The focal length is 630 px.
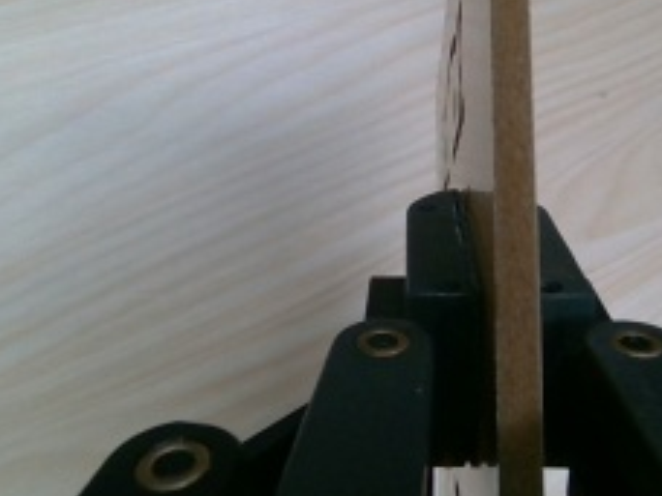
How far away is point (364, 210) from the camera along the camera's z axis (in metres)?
0.248

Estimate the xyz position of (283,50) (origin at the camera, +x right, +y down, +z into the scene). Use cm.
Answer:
(-1.9, -8.0, 25.5)

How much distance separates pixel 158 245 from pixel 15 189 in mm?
47

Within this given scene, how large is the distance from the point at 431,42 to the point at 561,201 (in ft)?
0.306

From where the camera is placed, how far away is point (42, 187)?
22.0cm

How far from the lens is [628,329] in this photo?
0.240 feet

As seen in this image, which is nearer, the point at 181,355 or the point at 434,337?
the point at 434,337

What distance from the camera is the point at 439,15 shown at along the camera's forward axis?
11.03 inches

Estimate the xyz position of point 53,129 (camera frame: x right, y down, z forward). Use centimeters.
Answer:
(-9.3, -4.1, 22.5)

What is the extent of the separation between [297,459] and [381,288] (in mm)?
44

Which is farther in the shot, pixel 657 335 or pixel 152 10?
pixel 152 10

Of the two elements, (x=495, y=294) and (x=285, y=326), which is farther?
(x=285, y=326)

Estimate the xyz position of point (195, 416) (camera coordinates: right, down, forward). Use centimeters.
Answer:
(-4.3, 5.4, 21.5)

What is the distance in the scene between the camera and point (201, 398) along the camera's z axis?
0.712 feet

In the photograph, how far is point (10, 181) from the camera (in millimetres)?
218

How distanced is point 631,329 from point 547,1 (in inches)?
10.81

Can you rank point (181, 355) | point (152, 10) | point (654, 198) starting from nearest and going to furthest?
point (181, 355) < point (152, 10) < point (654, 198)

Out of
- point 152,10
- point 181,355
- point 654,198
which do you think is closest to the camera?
point 181,355

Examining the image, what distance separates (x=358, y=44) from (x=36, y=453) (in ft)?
0.615

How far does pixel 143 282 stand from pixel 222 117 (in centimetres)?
6.7

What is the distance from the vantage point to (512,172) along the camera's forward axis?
0.069m

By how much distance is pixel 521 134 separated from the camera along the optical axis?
0.070 metres

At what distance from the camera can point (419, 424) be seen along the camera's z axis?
0.201 feet
